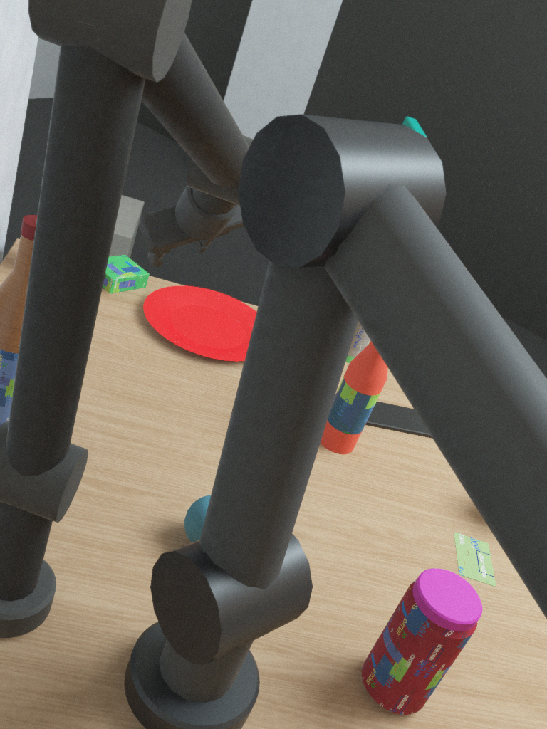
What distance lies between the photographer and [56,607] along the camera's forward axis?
2.719ft

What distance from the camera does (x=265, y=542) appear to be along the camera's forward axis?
2.149ft

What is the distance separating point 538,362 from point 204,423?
10.587ft

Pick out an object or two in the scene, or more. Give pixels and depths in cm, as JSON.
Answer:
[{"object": "plate", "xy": [201, 321], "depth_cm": 141.6}, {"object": "box", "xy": [124, 275], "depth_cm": 141.2}]

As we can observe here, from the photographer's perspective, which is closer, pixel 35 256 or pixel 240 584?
pixel 35 256

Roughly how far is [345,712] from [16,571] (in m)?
0.371

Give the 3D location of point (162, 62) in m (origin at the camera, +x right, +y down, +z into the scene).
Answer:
(-0.068, -0.184, 0.484)

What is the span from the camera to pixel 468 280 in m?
0.493

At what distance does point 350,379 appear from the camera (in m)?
1.164

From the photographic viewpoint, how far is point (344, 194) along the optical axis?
492 mm

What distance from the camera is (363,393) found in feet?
3.809

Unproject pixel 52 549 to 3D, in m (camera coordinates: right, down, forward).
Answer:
(-0.247, 0.208, 0.890)

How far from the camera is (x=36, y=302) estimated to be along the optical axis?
585mm

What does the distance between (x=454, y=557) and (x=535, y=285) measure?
11.281 feet

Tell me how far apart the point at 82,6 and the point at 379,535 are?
2.680ft

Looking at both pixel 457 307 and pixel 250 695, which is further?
pixel 250 695

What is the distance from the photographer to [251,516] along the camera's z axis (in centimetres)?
64.1

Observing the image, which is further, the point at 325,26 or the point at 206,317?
the point at 325,26
